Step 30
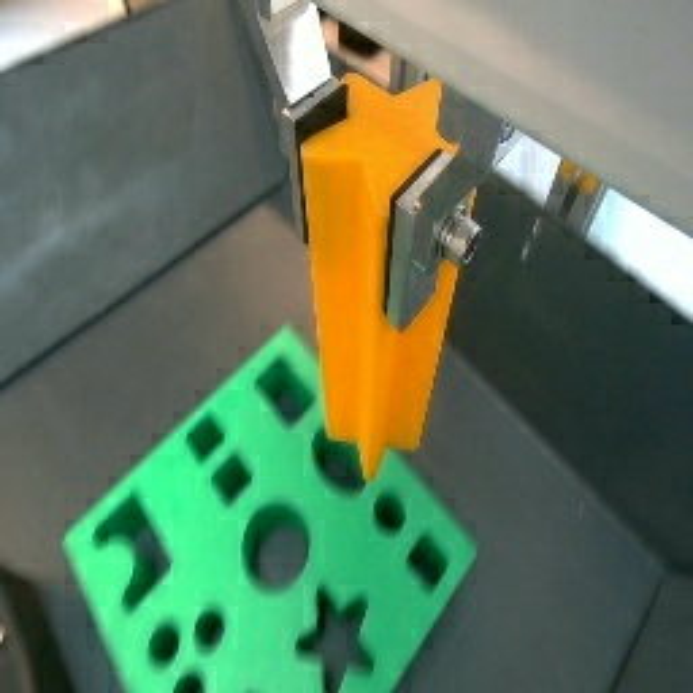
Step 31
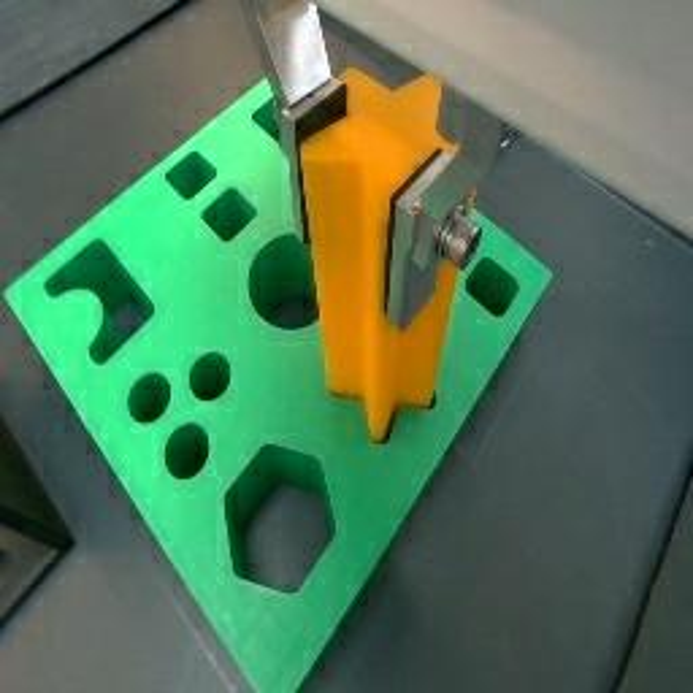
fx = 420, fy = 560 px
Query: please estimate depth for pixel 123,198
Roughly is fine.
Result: approximately 274 mm
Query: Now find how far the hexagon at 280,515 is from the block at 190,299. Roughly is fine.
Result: approximately 109 mm
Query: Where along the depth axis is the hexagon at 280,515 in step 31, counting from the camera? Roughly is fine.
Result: approximately 248 mm
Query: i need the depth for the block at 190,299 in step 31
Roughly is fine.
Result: approximately 245 mm
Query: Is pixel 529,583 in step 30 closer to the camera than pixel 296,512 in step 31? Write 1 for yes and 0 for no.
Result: 0
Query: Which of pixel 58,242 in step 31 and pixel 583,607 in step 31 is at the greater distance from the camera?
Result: pixel 58,242 in step 31
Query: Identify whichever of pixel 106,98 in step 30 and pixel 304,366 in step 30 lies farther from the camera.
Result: pixel 106,98 in step 30
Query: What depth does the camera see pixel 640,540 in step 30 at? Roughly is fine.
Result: approximately 383 mm
